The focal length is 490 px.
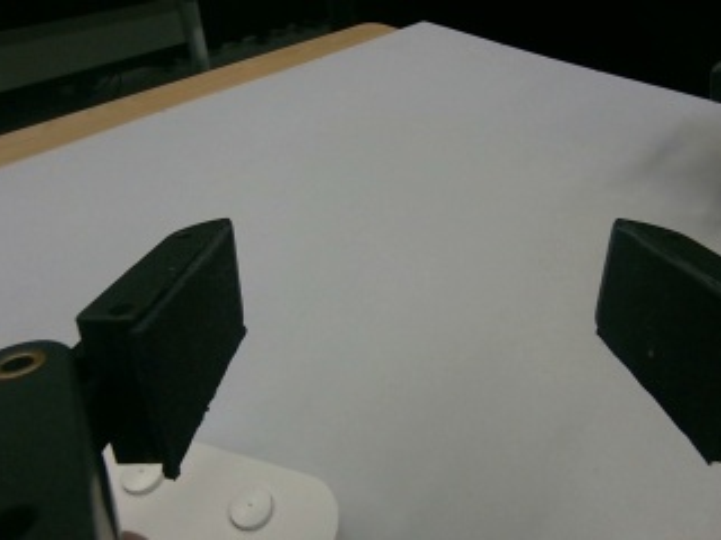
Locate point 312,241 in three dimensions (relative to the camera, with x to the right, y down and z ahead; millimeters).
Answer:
(-31, -19, 327)

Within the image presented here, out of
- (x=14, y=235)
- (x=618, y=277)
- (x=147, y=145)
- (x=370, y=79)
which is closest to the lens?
(x=618, y=277)

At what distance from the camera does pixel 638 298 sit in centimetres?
9.0

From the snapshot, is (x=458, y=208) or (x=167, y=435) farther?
(x=458, y=208)

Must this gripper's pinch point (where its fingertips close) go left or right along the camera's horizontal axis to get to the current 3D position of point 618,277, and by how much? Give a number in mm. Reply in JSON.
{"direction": "right", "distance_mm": 36}

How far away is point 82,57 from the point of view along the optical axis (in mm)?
1468

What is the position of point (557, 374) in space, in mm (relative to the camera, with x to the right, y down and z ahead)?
(102, 54, 247)

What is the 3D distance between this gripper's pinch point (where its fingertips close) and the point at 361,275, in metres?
0.192

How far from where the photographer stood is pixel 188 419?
0.280ft

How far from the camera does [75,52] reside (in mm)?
1451

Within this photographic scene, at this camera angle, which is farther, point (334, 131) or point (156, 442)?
point (334, 131)

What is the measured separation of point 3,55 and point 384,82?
139.1 centimetres

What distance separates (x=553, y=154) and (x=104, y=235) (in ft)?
1.171

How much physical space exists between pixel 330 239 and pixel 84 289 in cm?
14.9

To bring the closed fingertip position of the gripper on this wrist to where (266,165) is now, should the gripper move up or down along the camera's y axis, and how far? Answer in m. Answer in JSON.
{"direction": "up", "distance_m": 0.087}

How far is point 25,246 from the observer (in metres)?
0.321

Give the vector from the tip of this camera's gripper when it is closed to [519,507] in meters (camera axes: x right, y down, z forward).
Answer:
(0.050, 0.097, 0.088)

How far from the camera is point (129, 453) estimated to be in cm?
7.8

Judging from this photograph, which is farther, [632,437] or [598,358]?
[598,358]

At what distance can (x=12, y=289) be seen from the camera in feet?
0.959

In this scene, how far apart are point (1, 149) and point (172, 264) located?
462 mm

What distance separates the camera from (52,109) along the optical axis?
1.774 meters

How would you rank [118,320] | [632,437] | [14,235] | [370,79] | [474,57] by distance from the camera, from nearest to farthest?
1. [118,320]
2. [632,437]
3. [14,235]
4. [370,79]
5. [474,57]

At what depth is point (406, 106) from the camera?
487 mm

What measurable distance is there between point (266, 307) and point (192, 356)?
19.8 centimetres

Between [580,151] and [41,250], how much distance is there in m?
0.419

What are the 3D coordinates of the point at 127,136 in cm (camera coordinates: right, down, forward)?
(-20.0, -11.5, 42.9)
